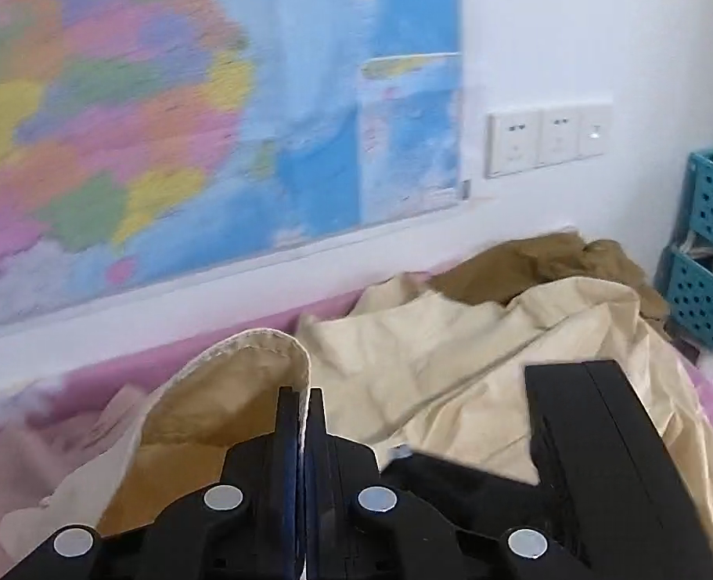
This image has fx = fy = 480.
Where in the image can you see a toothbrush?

not in frame

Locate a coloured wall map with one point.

(112,41)

